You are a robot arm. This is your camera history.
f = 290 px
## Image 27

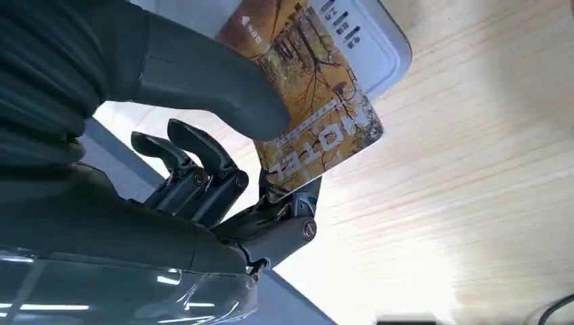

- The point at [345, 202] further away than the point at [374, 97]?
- yes
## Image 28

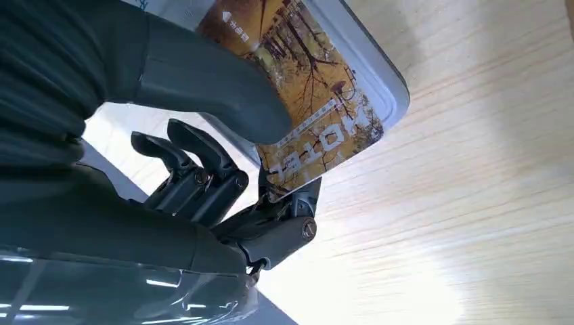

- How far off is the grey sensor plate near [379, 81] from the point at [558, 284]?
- 22.0 centimeters
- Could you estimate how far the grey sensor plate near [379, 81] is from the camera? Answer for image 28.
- 13.1 centimeters
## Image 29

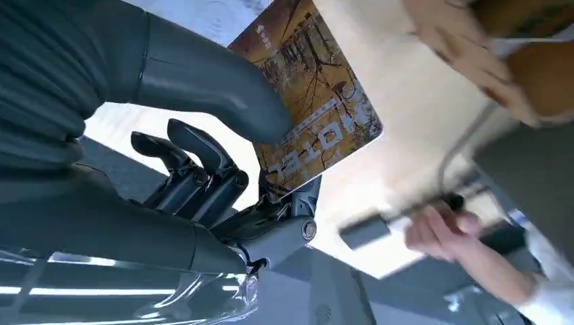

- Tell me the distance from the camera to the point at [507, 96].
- 17.4 centimeters
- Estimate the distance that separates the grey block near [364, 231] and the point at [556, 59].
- 32.5 centimeters
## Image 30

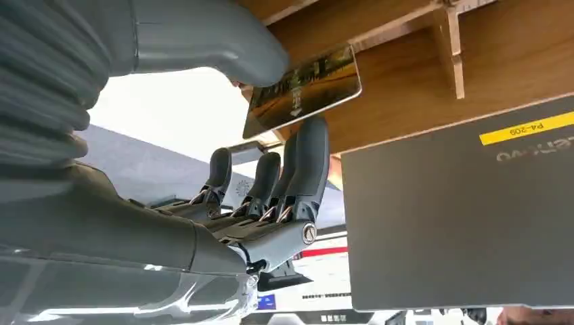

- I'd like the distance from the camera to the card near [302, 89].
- 13.2 centimeters
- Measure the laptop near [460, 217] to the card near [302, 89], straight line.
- 21.3 centimeters
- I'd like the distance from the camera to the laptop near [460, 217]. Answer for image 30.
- 26.1 centimeters
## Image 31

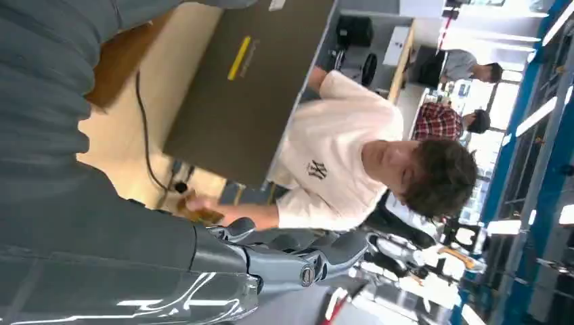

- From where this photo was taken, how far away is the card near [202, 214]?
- 57.9 centimeters
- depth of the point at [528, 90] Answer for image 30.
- 14.1 centimeters
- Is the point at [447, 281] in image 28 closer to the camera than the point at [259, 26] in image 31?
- yes
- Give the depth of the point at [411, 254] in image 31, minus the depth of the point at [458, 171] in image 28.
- 166.4 centimeters
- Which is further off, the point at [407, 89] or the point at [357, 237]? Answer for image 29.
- the point at [357, 237]
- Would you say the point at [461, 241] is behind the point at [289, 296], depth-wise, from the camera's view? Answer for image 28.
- no
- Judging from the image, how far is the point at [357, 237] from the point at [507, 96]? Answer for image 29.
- 32.6 centimeters
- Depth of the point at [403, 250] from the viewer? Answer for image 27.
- 27.0 centimeters
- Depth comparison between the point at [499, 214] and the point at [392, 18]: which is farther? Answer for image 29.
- the point at [499, 214]
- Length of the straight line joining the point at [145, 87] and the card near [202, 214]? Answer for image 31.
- 26.0 centimeters
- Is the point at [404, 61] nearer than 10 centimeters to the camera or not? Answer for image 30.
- no
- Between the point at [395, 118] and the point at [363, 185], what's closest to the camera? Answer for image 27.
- the point at [395, 118]
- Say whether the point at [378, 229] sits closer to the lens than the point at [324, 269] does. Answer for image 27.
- yes
